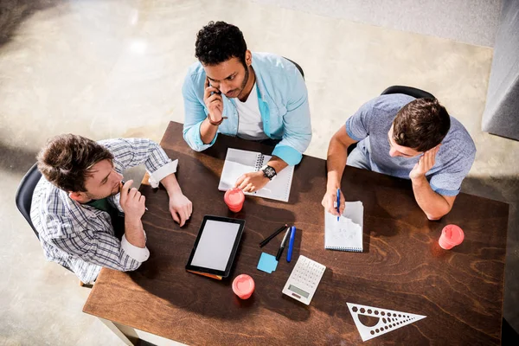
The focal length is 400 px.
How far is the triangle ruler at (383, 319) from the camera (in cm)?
149.4
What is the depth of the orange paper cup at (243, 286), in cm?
151.3
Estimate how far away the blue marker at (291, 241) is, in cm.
163.3
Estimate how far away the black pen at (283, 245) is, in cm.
161.3
